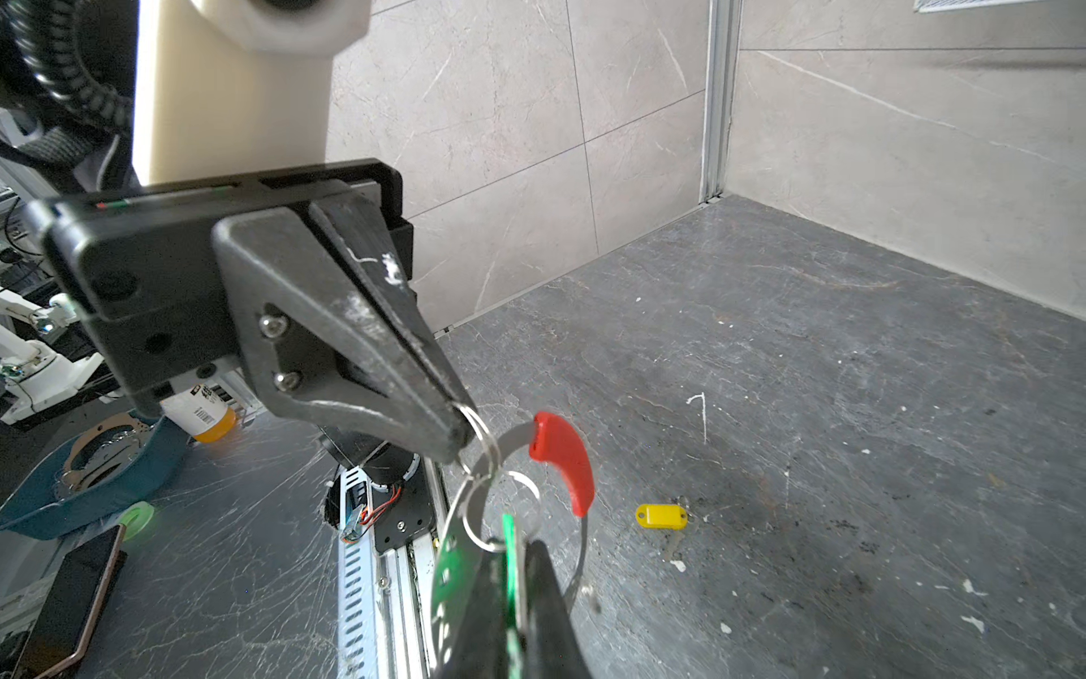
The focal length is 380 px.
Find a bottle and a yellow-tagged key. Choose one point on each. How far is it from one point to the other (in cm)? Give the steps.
Bottle: pixel (194, 408), depth ≈ 62.0 cm
Yellow-tagged key: pixel (654, 515), depth ≈ 38.2 cm
Offset in the image plane ≈ 66.6 cm
Depth offset = 62.0 - 38.2 = 23.8 cm
Total distance = √(offset in the image plane² + depth offset²) = √(66.6² + 23.8²) = 70.7 cm
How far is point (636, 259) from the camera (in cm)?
71.3
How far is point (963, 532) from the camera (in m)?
0.32
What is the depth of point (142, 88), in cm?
9.2
